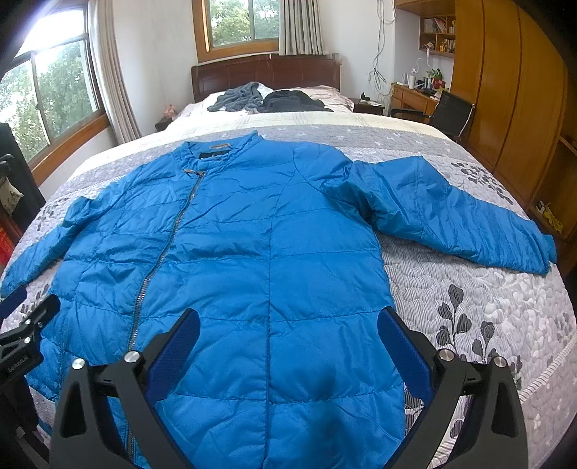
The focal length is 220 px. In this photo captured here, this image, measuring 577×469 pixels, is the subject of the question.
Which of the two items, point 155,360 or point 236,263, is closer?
point 155,360

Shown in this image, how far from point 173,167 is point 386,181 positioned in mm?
374

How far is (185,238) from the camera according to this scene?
0.225 m

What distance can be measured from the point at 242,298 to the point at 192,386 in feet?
0.273

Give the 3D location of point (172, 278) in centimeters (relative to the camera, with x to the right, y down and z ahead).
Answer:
(-10.9, 3.1, 18.4)

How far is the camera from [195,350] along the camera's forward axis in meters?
0.139

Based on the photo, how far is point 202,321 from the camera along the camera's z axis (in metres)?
0.157

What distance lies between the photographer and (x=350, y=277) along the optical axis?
0.628 feet

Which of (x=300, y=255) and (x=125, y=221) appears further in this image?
(x=125, y=221)

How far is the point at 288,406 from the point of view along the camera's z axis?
4.73 inches

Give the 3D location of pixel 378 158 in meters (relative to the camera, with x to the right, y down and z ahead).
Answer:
(0.173, -0.169, 0.384)

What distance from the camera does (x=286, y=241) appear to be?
0.220 m

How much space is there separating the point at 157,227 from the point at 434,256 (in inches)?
13.82

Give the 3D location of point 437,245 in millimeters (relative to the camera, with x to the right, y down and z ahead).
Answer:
(174, 1, 218)

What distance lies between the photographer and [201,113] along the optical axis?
6.090 ft

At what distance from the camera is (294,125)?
1.673ft

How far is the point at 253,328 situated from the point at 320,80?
2913 millimetres

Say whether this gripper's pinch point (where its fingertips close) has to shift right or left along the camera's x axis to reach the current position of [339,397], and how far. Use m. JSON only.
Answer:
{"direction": "right", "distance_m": 0.033}

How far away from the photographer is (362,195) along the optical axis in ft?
0.783

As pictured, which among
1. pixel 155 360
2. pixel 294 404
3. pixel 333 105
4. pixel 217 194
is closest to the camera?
pixel 155 360

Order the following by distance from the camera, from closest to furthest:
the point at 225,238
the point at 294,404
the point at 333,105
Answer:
1. the point at 294,404
2. the point at 225,238
3. the point at 333,105

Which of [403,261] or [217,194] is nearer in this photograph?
[403,261]

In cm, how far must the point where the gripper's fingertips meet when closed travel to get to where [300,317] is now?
4.2

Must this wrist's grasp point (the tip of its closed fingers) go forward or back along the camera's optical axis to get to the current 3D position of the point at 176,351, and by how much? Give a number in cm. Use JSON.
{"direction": "back", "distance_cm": 5.0}

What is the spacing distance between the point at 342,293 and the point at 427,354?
0.374ft

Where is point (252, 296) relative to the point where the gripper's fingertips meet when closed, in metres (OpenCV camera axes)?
(-0.032, 0.005, 0.047)

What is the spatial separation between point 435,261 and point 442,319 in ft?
0.250
